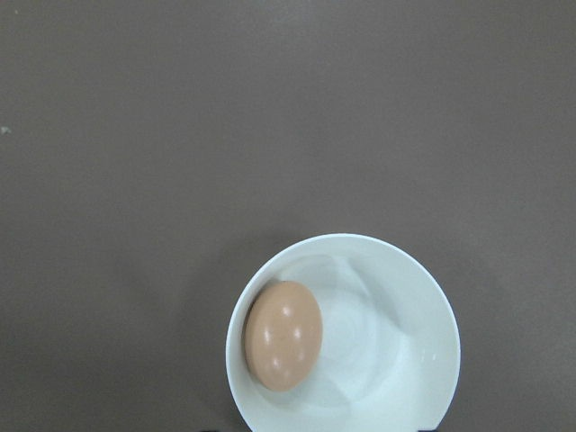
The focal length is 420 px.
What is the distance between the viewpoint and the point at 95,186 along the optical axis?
0.828ft

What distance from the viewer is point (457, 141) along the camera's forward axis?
270mm

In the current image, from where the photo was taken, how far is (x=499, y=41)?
0.915 ft

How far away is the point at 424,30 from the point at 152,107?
18.3 cm

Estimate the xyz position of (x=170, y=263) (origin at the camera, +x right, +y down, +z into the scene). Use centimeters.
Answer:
(-7.1, 2.7, 25.2)

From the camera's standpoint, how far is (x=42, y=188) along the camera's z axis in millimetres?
250

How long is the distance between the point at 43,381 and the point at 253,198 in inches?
6.33

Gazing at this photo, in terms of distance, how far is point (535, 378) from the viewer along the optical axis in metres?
0.260

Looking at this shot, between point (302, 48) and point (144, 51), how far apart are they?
10.0cm

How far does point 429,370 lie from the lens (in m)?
0.230

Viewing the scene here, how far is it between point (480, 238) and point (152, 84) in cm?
22.7

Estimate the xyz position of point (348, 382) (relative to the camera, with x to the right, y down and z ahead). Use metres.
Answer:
(0.036, 0.098, 0.249)

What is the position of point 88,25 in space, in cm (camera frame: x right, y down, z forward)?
(-12.5, -12.1, 26.1)

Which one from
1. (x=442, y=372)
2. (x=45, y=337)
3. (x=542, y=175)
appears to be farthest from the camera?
(x=542, y=175)

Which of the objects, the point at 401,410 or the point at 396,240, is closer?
the point at 401,410

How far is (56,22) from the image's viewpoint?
260 millimetres

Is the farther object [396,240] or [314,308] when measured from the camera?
[396,240]

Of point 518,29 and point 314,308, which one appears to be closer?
point 314,308

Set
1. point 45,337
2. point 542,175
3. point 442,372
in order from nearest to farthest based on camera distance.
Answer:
point 442,372, point 45,337, point 542,175

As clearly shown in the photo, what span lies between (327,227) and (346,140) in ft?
0.185

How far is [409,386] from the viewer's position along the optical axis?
238 mm

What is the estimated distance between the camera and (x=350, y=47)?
0.271 m

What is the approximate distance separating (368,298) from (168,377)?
0.127m
